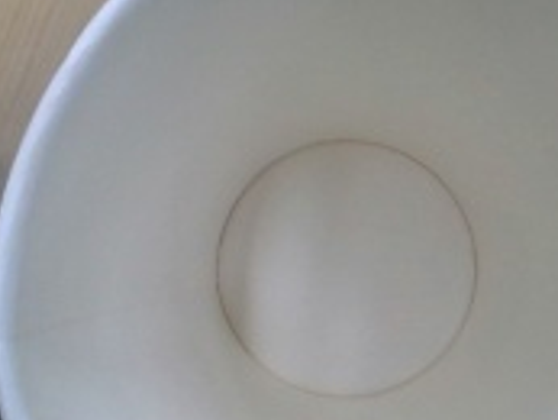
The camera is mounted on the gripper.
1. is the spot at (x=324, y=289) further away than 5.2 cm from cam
yes
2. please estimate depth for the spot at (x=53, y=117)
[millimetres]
The range from the camera to the spot at (x=53, y=117) is 65 mm.
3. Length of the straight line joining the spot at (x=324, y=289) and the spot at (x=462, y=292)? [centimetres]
A straight line from the spot at (x=324, y=289) to the spot at (x=462, y=292) would be 2.4 cm long.
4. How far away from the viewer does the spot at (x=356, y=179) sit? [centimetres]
The spot at (x=356, y=179) sits 12.5 cm from the camera.
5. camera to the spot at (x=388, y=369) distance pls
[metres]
Looking through the camera, the spot at (x=388, y=369) is about 0.125 m away.
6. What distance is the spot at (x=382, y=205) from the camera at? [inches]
The camera is separated from the spot at (x=382, y=205) by 4.9 in.
